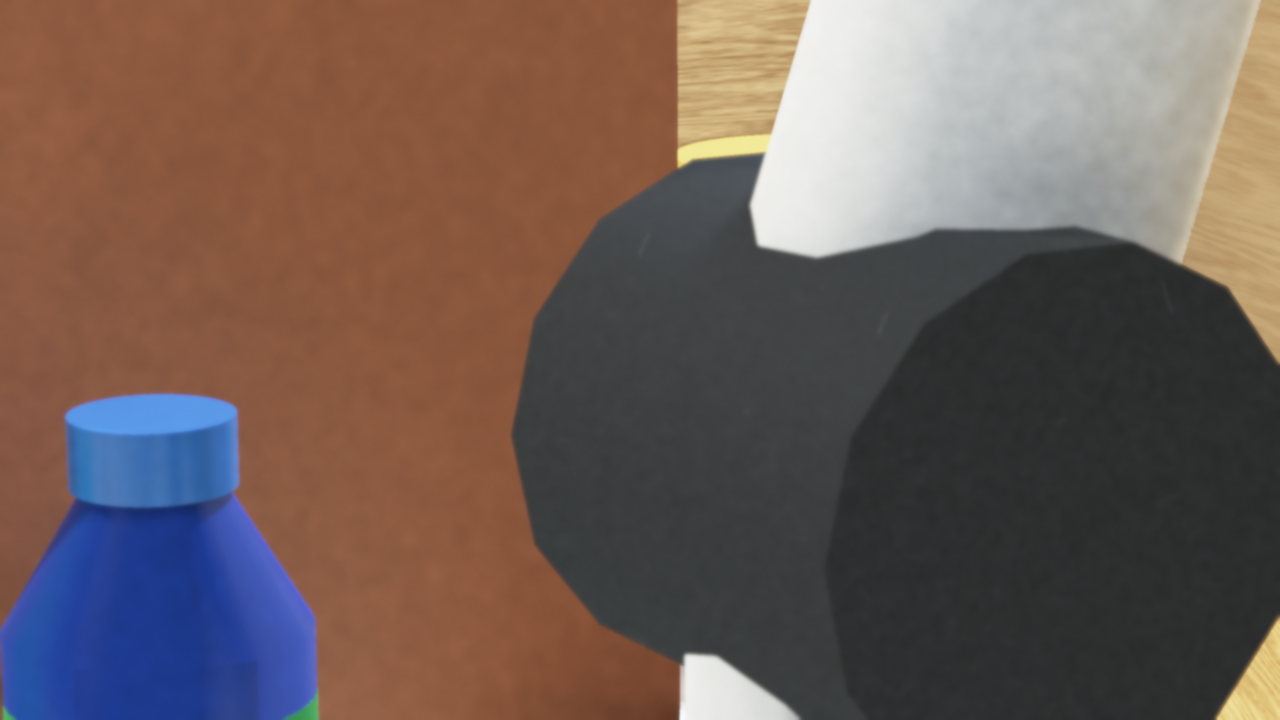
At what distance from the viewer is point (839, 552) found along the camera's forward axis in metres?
0.569

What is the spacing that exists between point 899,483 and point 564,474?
7.8 centimetres

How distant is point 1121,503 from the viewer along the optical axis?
59.3cm

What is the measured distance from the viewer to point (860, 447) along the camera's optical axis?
568 mm

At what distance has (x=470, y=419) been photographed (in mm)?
831

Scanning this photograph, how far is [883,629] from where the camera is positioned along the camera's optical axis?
0.576m

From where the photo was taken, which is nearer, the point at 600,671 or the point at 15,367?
the point at 15,367

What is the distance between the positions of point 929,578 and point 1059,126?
0.070 meters

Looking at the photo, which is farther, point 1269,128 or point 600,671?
point 1269,128

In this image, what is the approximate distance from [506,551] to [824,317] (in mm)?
266

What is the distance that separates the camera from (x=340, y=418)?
809mm

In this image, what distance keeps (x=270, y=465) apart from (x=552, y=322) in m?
0.172

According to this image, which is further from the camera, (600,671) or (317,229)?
(600,671)

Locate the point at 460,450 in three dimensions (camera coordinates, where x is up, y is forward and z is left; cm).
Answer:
(-1.8, 83.1, 3.6)

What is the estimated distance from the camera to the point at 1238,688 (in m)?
3.890

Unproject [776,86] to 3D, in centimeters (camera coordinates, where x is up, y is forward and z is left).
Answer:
(32.6, 487.4, -16.3)

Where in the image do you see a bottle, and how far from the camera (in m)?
(157, 582), 0.706 m

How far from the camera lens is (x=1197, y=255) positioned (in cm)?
511.6
